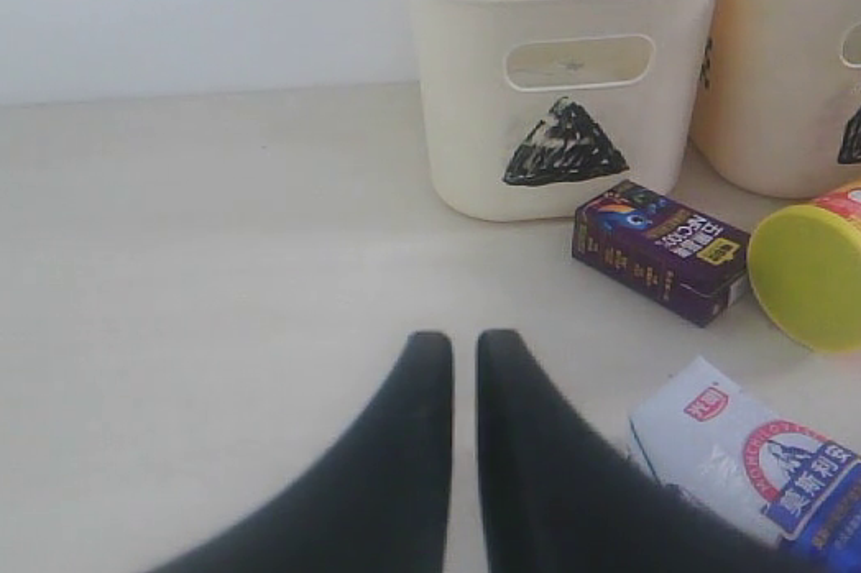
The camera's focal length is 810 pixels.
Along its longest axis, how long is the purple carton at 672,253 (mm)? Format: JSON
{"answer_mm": 94}
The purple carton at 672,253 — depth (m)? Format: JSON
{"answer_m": 0.399}
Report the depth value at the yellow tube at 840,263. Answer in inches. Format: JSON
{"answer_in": 13.5}
